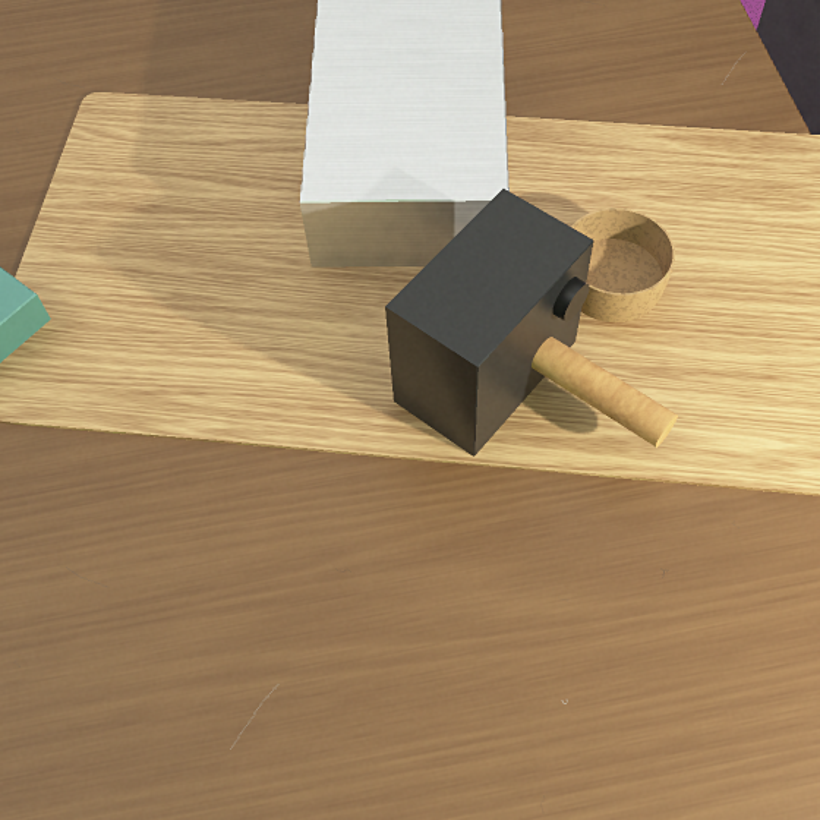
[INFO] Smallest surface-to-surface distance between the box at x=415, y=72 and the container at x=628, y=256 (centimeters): 3
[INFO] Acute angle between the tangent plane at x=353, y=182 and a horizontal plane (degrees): 0
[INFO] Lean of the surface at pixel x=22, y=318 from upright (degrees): 1
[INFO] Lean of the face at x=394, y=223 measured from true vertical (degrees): 0
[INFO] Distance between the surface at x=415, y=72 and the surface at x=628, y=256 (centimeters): 15
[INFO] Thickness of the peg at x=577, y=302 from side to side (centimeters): 2
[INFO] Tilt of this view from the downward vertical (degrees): 30
